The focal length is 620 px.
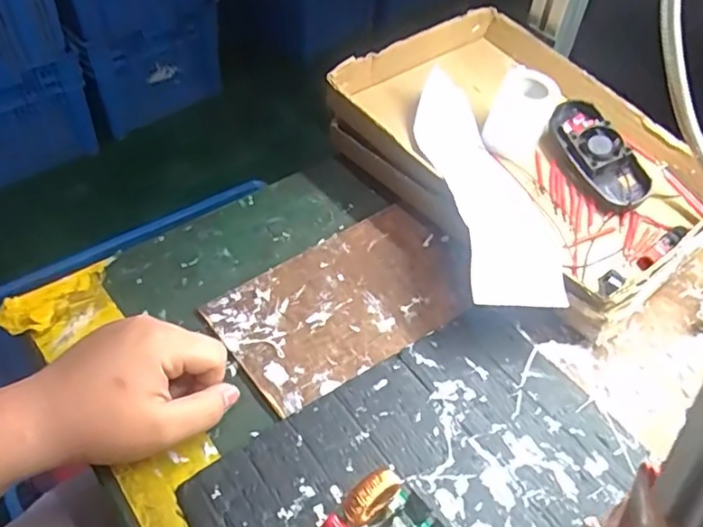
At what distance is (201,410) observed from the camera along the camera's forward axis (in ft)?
1.18

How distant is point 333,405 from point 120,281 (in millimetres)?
197

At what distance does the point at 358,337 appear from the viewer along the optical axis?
444 mm

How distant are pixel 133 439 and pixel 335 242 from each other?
223mm

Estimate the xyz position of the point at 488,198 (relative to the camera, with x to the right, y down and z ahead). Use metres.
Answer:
(0.115, -0.055, 0.518)

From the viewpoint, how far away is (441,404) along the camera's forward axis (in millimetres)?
409

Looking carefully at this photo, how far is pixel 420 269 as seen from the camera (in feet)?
1.61

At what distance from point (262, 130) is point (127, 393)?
5.099ft

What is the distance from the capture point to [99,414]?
34.2 cm

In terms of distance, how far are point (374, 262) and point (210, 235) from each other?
0.14m

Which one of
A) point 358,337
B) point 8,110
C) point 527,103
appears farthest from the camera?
point 8,110

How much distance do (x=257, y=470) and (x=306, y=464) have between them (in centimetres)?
3.0

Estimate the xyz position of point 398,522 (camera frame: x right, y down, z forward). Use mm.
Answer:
(26, 147, 350)

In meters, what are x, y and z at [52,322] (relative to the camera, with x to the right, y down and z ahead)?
(-0.212, 0.042, 0.437)

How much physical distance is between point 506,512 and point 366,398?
0.11m

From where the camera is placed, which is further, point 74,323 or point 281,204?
point 281,204

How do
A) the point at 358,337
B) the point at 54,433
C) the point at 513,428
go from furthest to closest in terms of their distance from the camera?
the point at 358,337 → the point at 513,428 → the point at 54,433

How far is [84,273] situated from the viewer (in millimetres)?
470

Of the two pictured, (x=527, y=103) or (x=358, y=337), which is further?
(x=527, y=103)

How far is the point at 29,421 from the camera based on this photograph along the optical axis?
34.0cm

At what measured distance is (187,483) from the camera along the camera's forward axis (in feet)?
1.22

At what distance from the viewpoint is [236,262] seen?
492mm
